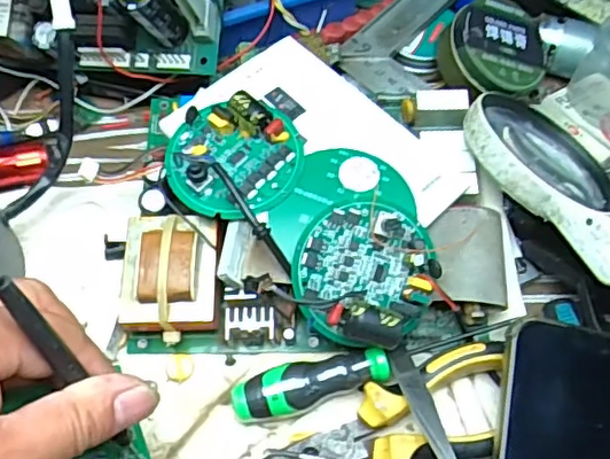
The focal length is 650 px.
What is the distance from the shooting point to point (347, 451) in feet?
1.016

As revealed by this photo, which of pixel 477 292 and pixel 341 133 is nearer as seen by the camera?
pixel 477 292

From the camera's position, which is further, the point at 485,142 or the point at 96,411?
the point at 485,142

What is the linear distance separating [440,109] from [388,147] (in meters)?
0.041

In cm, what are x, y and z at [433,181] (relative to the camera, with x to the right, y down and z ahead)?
(6.7, -2.5, 34.1)

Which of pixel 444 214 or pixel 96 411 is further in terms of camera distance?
pixel 444 214

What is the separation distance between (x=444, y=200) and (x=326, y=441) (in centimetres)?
13.3

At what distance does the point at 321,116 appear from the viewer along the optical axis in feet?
1.179

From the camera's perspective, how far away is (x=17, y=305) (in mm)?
208

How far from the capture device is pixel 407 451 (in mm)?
300

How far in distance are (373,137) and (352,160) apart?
24 mm

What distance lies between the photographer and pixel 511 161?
0.326 meters

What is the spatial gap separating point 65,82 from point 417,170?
0.630ft

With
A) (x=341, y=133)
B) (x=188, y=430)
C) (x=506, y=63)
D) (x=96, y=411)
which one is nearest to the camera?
(x=96, y=411)

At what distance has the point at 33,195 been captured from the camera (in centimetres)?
35.6

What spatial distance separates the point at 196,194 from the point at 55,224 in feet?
0.327

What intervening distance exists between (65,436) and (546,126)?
32.1 centimetres

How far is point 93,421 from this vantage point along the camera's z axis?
0.747 feet

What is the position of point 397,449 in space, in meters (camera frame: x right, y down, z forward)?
(0.043, 0.101, 0.302)

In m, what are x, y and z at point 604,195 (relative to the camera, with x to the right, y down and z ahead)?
(0.166, -0.019, 0.362)

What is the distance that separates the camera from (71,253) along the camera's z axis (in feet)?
1.216

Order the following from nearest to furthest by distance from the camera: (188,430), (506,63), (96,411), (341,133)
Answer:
(96,411), (188,430), (341,133), (506,63)

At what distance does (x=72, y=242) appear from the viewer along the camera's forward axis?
1.223 ft
